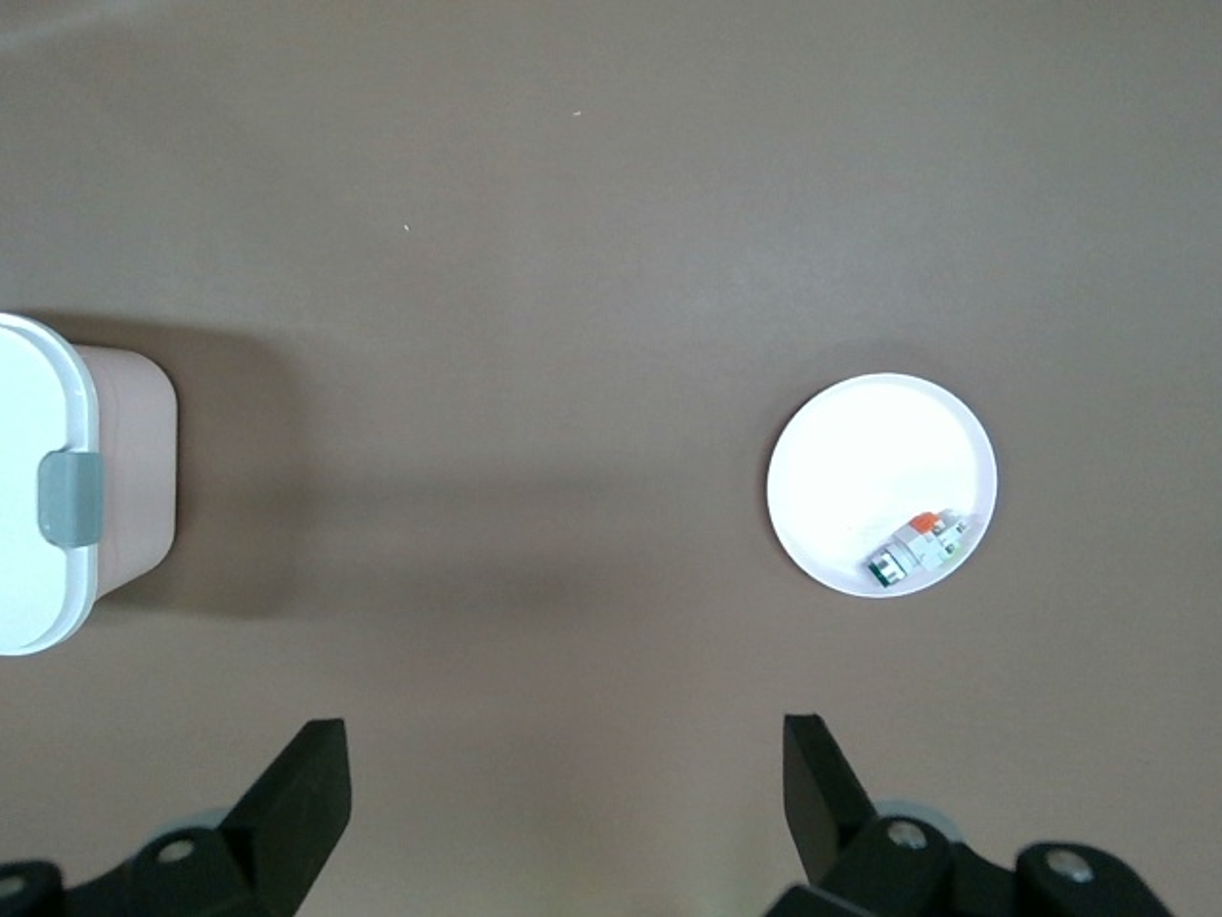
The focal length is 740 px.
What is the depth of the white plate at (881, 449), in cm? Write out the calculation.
Physical size ≈ 18.3 cm
Opposite edges: (768, 486), (995, 486)
Size in pixels = 995 - 768 = 227 px
Depth = focal length · physical size / size in pixels = 740 · 18.3 / 227 = 59.7 cm
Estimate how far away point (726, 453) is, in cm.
62.1
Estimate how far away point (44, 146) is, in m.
0.621
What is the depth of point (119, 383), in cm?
55.4
